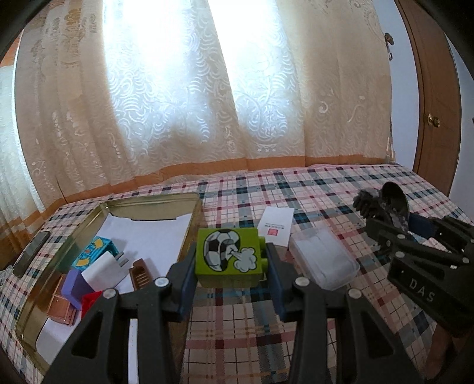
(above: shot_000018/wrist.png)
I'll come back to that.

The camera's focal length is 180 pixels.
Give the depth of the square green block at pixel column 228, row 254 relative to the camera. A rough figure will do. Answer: That's 101 mm.
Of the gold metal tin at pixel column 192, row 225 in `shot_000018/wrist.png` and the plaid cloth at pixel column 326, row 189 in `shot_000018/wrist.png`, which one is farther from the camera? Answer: It's the plaid cloth.
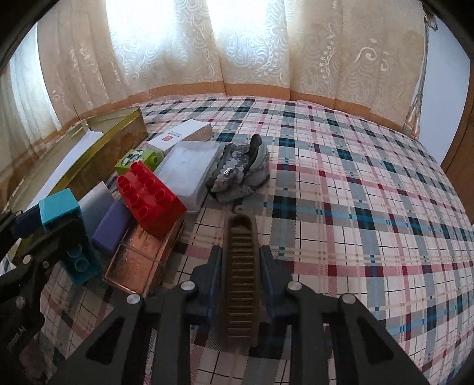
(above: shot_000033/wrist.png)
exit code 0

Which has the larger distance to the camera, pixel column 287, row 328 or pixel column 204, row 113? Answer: I think pixel column 204, row 113.
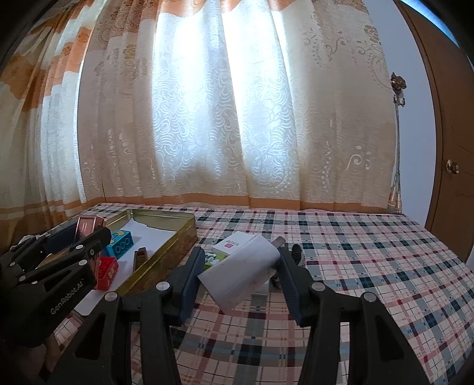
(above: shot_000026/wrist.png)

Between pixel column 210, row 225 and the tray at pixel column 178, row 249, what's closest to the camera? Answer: The tray at pixel column 178, row 249 is in front.
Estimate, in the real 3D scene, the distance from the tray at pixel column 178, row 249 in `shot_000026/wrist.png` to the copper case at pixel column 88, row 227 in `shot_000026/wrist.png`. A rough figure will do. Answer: Roughly 164 mm.
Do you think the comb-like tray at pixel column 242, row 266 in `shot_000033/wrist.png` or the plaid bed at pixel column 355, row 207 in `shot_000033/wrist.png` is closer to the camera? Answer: Pretty sure it's the comb-like tray.
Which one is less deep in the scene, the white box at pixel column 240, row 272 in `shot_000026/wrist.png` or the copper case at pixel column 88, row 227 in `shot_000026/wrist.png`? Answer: The white box is closest.
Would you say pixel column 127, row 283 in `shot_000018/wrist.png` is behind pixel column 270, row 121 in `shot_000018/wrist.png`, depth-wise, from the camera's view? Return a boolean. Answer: False
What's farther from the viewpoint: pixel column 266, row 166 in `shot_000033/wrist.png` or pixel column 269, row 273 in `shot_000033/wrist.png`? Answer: The more distant is pixel column 266, row 166 in `shot_000033/wrist.png`.
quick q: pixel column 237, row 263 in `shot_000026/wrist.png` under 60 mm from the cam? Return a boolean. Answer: False
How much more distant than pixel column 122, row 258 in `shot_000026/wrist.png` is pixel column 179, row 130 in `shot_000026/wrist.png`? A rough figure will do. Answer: Close to 225 mm.
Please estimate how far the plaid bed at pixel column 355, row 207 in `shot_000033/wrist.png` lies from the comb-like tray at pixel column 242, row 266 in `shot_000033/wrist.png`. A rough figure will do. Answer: Roughly 128 mm.
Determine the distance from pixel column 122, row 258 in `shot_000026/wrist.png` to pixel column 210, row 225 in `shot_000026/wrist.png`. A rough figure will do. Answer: About 221 mm apart.
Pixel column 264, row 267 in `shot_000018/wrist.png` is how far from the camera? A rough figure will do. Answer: Around 99 mm.
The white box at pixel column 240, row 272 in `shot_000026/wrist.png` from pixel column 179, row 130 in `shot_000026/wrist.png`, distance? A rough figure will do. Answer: Around 513 mm, point to point.
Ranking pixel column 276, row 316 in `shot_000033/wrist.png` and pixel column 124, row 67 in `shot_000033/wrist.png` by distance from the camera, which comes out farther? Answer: My answer is pixel column 124, row 67 in `shot_000033/wrist.png`.
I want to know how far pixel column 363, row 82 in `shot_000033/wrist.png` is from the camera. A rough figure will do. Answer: Pixel column 363, row 82 in `shot_000033/wrist.png` sits about 250 mm away.
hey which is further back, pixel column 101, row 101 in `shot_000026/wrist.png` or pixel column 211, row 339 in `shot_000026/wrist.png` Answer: Pixel column 101, row 101 in `shot_000026/wrist.png`, it's more distant.
